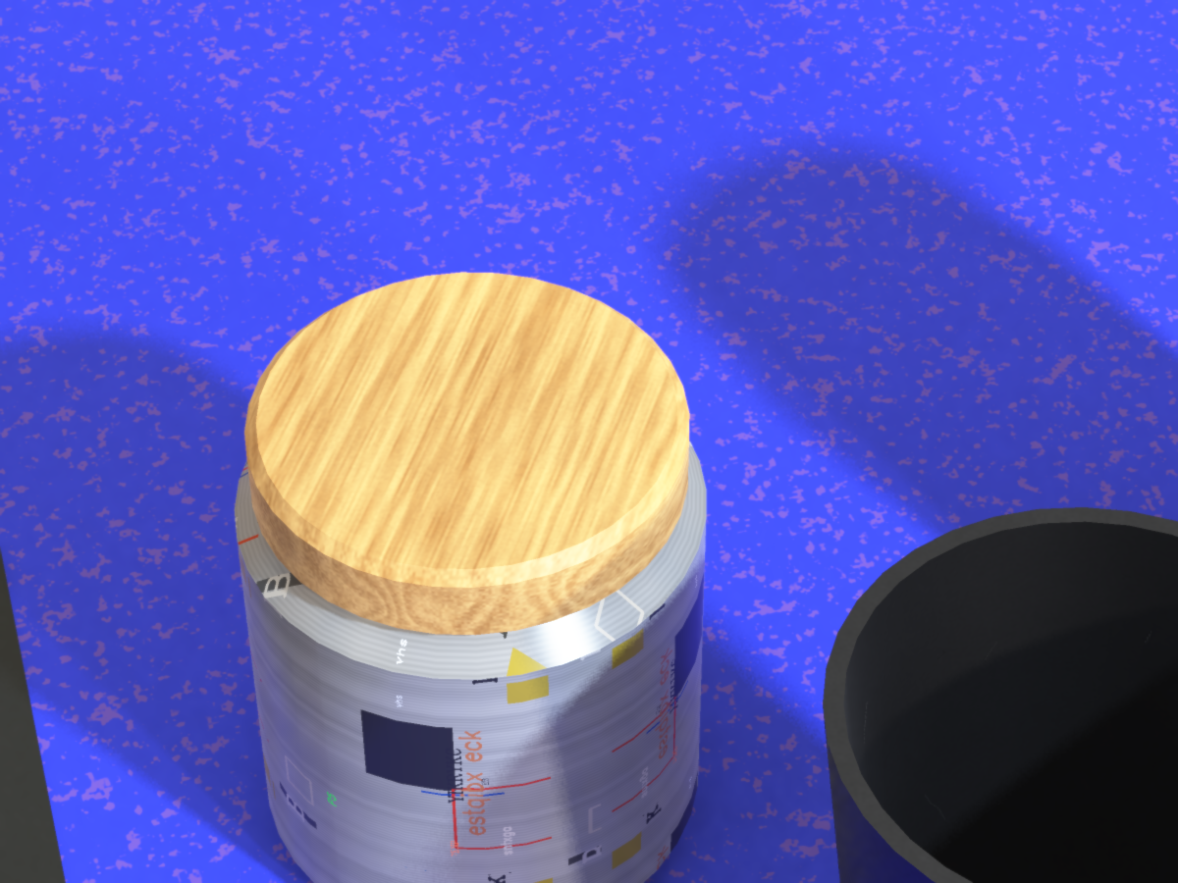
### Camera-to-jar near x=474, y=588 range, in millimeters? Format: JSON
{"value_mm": 489}

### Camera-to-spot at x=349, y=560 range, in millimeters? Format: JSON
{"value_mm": 492}

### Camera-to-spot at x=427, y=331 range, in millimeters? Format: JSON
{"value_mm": 527}

